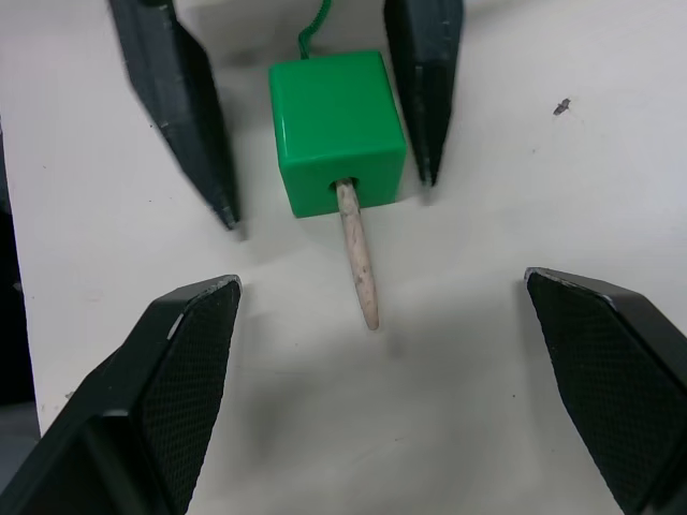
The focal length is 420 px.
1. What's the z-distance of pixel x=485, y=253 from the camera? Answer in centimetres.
Close to 11.1 cm.
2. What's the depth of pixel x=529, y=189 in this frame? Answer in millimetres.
About 117 mm from the camera.
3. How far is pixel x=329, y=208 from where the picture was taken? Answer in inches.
Roughly 4.5 in from the viewpoint.
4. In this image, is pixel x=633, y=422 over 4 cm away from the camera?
Yes
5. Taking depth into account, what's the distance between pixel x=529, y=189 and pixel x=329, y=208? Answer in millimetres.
I get 56 mm.
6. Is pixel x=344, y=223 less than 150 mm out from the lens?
Yes
